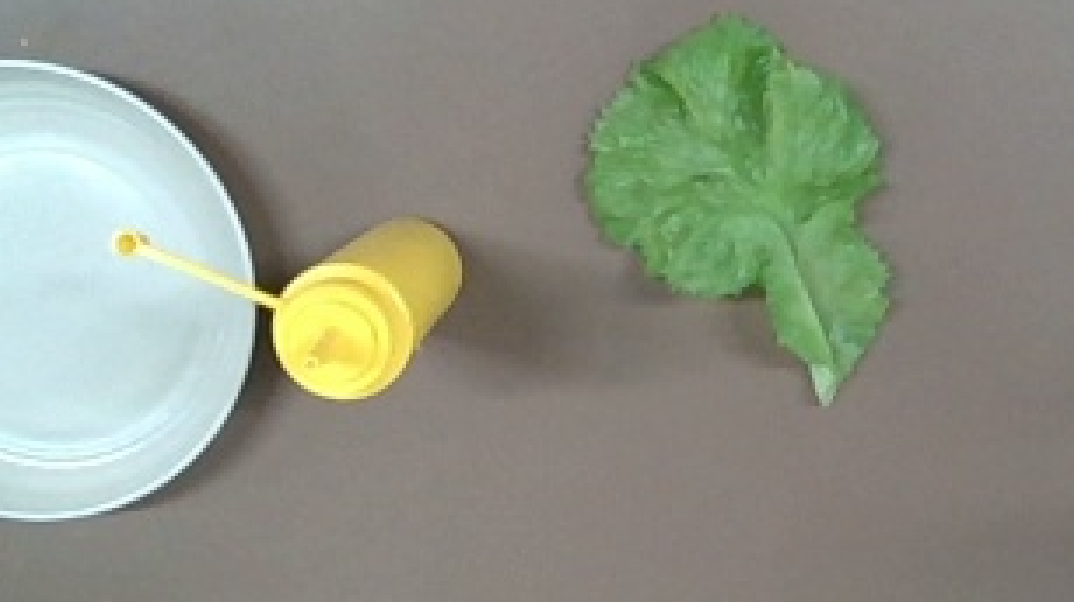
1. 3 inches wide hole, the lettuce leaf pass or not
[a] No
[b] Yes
[a] No
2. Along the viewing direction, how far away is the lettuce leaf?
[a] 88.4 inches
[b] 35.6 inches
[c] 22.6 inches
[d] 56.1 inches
[c] 22.6 inches
